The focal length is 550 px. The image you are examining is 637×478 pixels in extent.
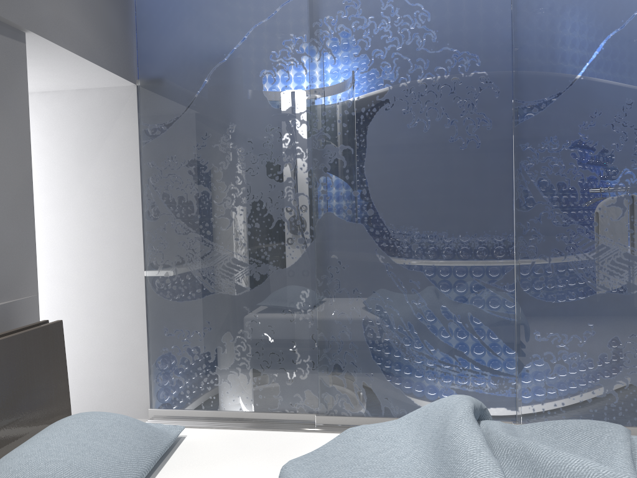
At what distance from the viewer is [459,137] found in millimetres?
2930

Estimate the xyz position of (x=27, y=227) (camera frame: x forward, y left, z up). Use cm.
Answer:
(229, 121, 5)

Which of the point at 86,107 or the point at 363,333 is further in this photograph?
the point at 86,107

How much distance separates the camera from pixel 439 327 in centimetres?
299

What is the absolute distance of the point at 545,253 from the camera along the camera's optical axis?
2.87 meters

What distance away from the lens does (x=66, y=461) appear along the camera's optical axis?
147 centimetres

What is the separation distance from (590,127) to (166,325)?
101 inches

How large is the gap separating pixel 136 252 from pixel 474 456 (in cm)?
246

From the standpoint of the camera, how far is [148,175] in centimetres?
324

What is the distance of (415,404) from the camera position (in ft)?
9.95

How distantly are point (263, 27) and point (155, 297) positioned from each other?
5.50ft

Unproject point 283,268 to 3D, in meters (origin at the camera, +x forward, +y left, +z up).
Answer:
(3.14, 0.20, -0.17)

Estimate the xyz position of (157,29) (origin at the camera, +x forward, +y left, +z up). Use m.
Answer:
(3.19, 0.93, 1.21)

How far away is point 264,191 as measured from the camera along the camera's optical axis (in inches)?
123

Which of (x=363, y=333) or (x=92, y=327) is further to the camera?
(x=92, y=327)

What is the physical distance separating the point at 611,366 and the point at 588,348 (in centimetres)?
14

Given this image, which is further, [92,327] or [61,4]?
[92,327]

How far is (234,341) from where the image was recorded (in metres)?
3.21

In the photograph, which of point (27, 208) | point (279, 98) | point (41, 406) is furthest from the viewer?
point (279, 98)

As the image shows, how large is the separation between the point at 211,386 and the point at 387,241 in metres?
1.34

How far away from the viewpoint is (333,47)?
3012 millimetres

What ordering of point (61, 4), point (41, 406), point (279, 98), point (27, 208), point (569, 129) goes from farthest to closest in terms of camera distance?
point (279, 98) > point (569, 129) > point (61, 4) > point (27, 208) > point (41, 406)

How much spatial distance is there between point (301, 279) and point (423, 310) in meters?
0.70
